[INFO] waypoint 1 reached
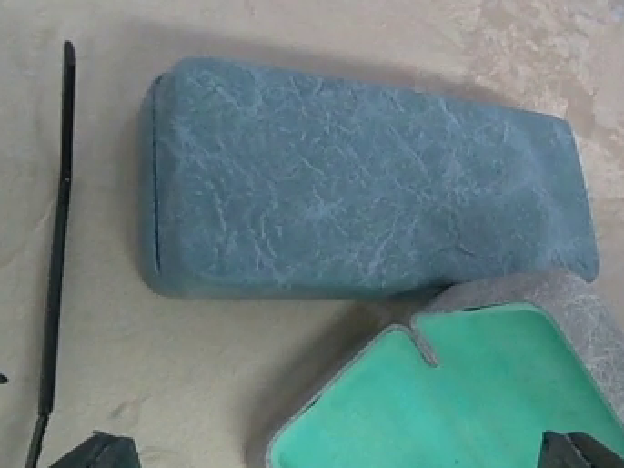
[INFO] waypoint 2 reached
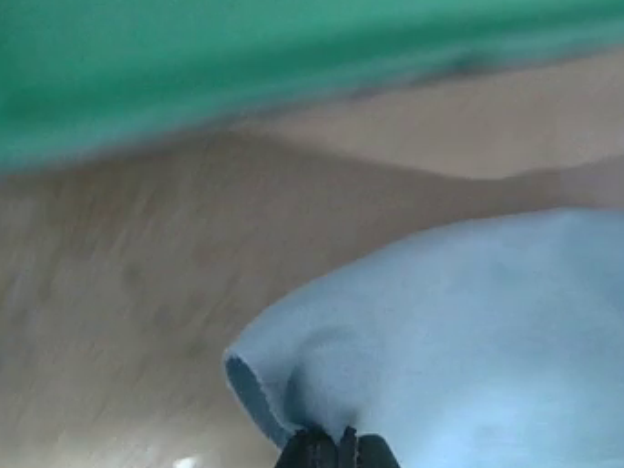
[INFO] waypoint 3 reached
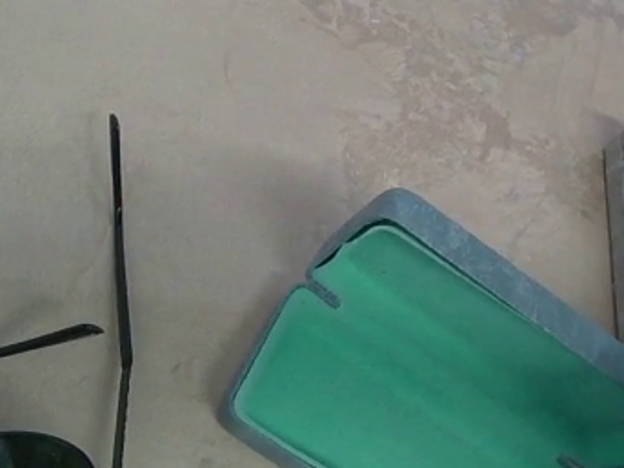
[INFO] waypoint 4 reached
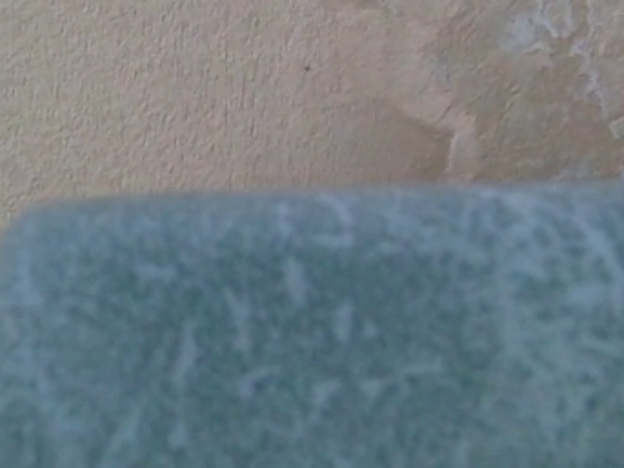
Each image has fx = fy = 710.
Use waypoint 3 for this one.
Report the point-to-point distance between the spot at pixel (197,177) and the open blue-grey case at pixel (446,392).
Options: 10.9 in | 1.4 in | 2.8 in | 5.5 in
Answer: 5.5 in
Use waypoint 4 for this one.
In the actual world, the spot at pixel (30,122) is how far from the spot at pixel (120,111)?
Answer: 0.6 in
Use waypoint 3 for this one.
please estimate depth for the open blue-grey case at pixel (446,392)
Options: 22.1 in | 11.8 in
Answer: 11.8 in
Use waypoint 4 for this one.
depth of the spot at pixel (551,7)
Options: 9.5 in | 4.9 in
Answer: 4.9 in
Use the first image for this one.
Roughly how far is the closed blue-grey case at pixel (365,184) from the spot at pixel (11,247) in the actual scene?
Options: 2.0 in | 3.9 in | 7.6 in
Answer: 3.9 in
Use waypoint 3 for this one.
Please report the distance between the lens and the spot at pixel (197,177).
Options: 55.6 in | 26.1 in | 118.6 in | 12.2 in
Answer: 12.2 in
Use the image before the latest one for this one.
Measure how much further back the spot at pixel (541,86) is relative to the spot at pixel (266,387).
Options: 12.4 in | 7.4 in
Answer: 7.4 in
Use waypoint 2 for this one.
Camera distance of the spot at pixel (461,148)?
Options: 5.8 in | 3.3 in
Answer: 5.8 in
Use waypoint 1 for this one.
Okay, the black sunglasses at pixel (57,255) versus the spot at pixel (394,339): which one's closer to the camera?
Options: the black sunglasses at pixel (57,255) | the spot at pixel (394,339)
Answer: the black sunglasses at pixel (57,255)
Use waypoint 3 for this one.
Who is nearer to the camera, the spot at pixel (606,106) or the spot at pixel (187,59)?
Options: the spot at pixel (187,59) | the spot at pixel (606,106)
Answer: the spot at pixel (187,59)
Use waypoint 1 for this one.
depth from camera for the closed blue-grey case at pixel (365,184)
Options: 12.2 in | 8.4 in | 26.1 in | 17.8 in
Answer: 8.4 in
